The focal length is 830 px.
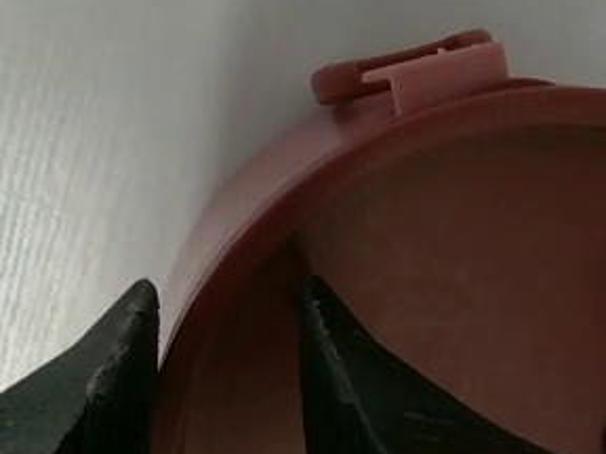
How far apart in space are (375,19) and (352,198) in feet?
0.229

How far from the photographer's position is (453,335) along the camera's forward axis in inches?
6.06

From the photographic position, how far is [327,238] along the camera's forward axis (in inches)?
5.74

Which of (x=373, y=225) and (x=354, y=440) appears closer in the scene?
(x=354, y=440)

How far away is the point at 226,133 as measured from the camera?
198 mm

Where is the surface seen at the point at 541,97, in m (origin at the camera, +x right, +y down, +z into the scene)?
(0.038, -0.021, 0.136)

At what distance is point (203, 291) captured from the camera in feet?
0.442

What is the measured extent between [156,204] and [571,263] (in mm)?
97

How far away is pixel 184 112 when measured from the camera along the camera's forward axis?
19.6 cm

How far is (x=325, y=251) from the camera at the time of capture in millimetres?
146

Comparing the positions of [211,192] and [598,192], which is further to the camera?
[211,192]

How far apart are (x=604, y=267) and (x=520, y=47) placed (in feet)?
0.234

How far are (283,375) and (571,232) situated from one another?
5.7cm

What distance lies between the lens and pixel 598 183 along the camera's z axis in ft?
0.488

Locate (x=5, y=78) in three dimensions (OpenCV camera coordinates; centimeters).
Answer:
(-7.1, -3.5, 18.9)

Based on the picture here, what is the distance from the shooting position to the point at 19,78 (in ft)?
0.622

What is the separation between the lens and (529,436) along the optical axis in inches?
6.27

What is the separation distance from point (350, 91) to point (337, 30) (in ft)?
0.161

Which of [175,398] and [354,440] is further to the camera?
[175,398]

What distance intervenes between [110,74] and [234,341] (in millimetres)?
80

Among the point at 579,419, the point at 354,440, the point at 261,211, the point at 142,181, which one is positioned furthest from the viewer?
the point at 142,181

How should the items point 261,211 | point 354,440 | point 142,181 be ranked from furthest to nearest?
point 142,181
point 261,211
point 354,440

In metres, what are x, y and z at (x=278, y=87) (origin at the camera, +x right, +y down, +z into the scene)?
(-0.006, -0.034, 0.198)
